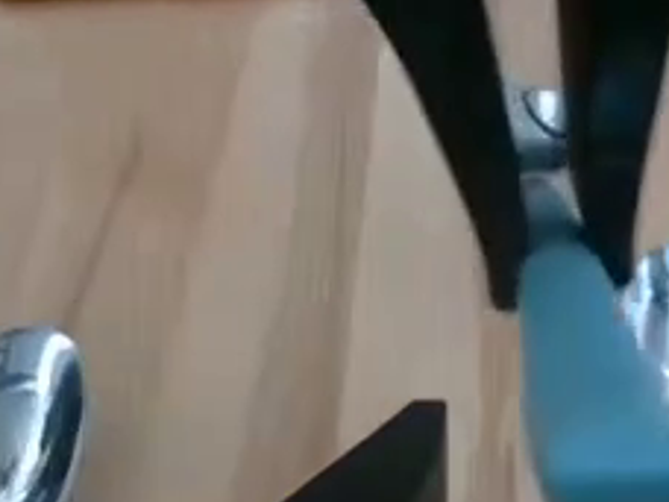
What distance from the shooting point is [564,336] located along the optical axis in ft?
0.33

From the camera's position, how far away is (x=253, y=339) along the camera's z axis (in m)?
0.26

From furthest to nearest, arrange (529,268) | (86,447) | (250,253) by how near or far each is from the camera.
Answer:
(250,253) → (86,447) → (529,268)

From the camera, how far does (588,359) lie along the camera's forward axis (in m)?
0.09

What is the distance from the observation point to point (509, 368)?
262mm

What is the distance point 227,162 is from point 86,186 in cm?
4.1

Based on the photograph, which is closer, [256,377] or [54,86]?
[256,377]

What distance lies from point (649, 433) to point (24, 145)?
250 mm

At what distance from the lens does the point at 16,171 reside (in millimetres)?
288

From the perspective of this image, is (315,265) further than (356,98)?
No

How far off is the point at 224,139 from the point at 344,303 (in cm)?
7.2

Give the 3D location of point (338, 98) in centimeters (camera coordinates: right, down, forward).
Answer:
(0.3, -5.2, 32.7)

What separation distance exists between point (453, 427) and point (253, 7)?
0.18 meters

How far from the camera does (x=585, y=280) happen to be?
0.11 meters

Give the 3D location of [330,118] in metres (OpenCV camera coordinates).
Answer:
(0.000, -0.044, 0.320)

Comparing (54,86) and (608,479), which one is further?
(54,86)

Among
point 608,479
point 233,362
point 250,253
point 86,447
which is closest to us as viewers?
point 608,479

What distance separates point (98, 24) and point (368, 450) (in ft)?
0.90

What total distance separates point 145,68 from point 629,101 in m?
0.23

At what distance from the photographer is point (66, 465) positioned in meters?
0.21

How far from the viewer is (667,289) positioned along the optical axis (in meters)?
0.26

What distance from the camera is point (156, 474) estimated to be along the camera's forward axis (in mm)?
231

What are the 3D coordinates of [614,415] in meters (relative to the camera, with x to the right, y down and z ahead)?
(0.025, 0.015, 0.081)
